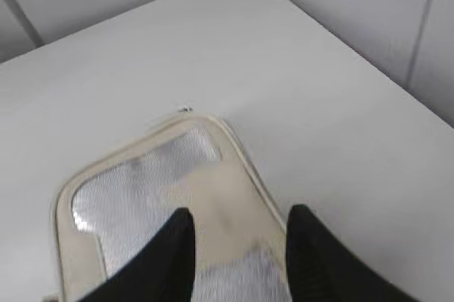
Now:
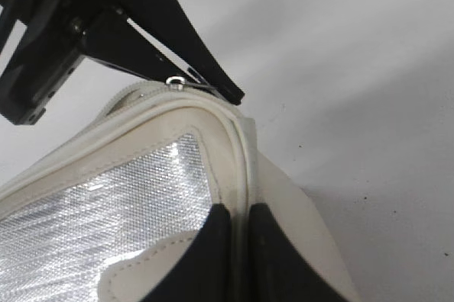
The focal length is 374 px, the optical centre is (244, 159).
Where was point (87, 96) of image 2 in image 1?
[34, 162]
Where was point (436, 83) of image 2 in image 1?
[268, 138]
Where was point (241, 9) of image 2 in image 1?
[152, 102]
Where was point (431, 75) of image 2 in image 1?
[265, 135]
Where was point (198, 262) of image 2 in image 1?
on the gripper
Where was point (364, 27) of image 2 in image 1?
[229, 112]
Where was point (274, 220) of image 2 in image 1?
on the gripper
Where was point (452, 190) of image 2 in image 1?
[279, 186]
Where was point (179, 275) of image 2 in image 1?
on the gripper
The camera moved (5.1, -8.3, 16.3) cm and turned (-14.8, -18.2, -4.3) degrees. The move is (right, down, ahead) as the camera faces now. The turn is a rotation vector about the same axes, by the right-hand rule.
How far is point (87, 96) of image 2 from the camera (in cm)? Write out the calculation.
In image 1: (34, 162)
Lens distortion: small
Corrected for the turn = (34, 162) rotated by (14.8, 18.2, 4.3) degrees = (170, 58)
Shift in x = 170 - 87 = 83 px
Pixels from centre = 170 - 244 = -74 px
Depth = (focal length · move right - pixels from centre · move ahead) / shift = (374 · 5.1 - (-74) · 16.3) / 83 = (1907.4 - (-1206.2)) / 83 = 3113.6 / 83 = 37.5 cm
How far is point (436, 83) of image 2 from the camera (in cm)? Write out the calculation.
In image 1: (268, 138)
Lens distortion: small
Corrected for the turn = (268, 138) rotated by (14.8, 18.2, 4.3) degrees = (405, 38)
Shift in y = 38 - 83 = -45 px
Pixels from centre = 38 - 159 = -121 px
Depth = (focal length · move down - pixels from centre · move ahead) / shift = (374 · (-8.3) - (-121) · 16.3) / (-45) = (-3104.2 - (-1972.3)) / (-45) = -1131.9 / (-45) = 25.2 cm
